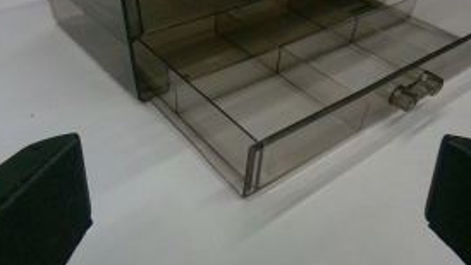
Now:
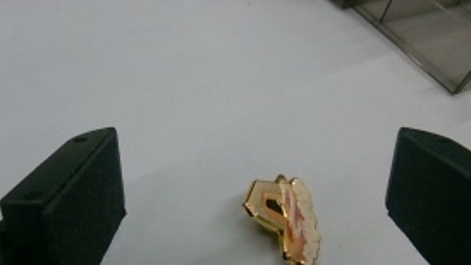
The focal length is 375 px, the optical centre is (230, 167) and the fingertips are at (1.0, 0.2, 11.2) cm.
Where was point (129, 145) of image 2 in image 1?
out of view
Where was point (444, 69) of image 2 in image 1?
[237, 165]
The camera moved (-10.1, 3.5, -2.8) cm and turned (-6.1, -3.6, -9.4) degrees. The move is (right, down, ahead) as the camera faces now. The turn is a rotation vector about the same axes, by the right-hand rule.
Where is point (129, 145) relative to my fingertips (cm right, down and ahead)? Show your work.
Same point in image 1: out of view, so can't triangulate
Depth by eye ≈ 15.3 cm
Right of the camera = (x - centre x) · depth / focal length = (129 - 230) · 15.3 / 375 = -4.1 cm
Down from the camera = (y - centre y) · depth / focal length = (145 - 167) · 15.3 / 375 = -0.9 cm
Offset = (right, down, depth) - fingertips = (-4.1, -0.9, 15.3) - (1.0, 0.2, 11.2) = (-5.1, -1.1, 4.1) cm
Would the fingertips close on that exact spot? no
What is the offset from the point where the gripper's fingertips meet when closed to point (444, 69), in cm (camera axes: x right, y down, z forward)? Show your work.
Same point in image 1: (237, 165)
Lens distortion: small
Corrected for the turn = (237, 165) rotated by (6.1, 3.6, 9.4) degrees = (264, 128)
Shift in x = 264 - 444 = -180 px
Pixels from centre = 264 - 230 = 34 px
Depth = (focal length · move right - pixels from centre · move ahead) / shift = (375 · (-10.1) - 34 · (-2.8)) / (-180) = (-3787.5 - (-95.2)) / (-180) = -3692.3 / (-180) = 20.5 cm
Right of the camera = (x - centre x) · depth / focal length = (444 - 230) · 20.5 / 375 = 11.7 cm
Down from the camera = (y - centre y) · depth / focal length = (69 - 167) · 20.5 / 375 = -5.4 cm
Offset = (right, down, depth) - fingertips = (11.7, -5.4, 20.5) - (1.0, 0.2, 11.2) = (10.7, -5.6, 9.3) cm
Would the fingertips close on that exact spot? no
